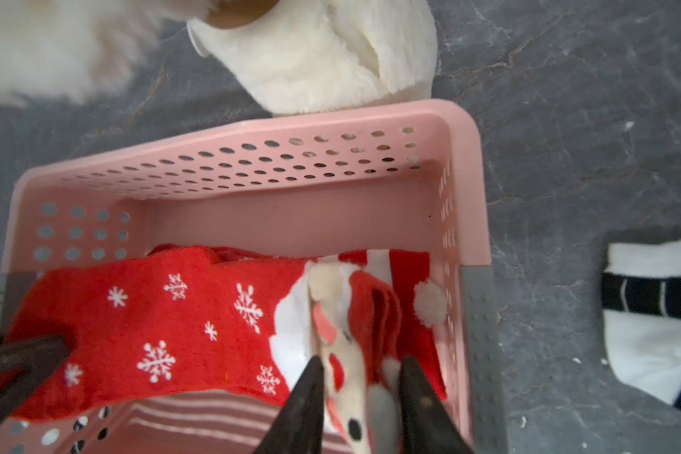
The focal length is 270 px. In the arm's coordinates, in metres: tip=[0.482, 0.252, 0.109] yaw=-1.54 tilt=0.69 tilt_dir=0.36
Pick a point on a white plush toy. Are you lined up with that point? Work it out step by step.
White plush toy: pixel (341, 48)
Where the gripper would land, going straight down: (367, 368)
Error right in the picture ≈ -0.010 m
Error up in the picture ≈ 0.115 m
Picture right, in the arm's axes = (cos(yaw), sin(yaw)) = (cos(-1.54), sin(-1.54)) = (0.031, -1.000)
Picture up, in the arm's axes = (-sin(yaw), cos(yaw)) = (1.000, 0.031)
Move = error right * picture right + error up * picture up = -0.010 * (0.031, -1.000) + 0.115 * (1.000, 0.031) = (0.115, 0.014) m
New position = tip + move = (0.482, 0.252) + (0.115, 0.014) = (0.597, 0.266) m
Length of the move = sqrt(0.115^2 + 0.014^2) = 0.116 m
Lined up (within 0.02 m)? 0.116 >= 0.02, so no
